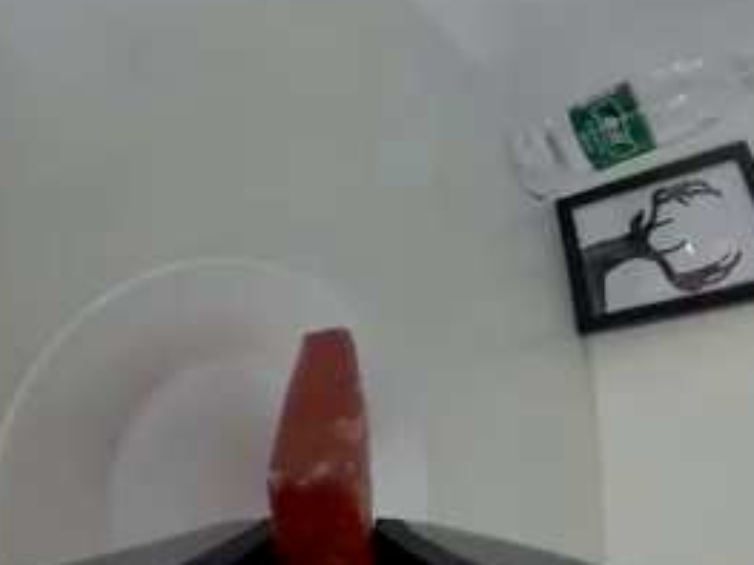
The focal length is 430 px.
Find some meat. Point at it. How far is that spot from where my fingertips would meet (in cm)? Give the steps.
Where the fingertips would meet: pixel (307, 517), depth ≈ 10.7 cm
Meat: pixel (319, 480), depth ≈ 9.4 cm
Ahead = object depth − fingertip depth = 9.4 − 10.7 = -1.3 cm
Right of the fingertips ≈ 0.4 cm
Down from the fingertips ≈ -1.5 cm
Total distance = √(ahead² + right² + down²) = √((-1.3)² + 0.4² + (-1.5)²) = 2.0 cm
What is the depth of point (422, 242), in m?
0.239
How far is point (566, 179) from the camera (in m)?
0.357
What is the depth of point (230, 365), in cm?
14.0
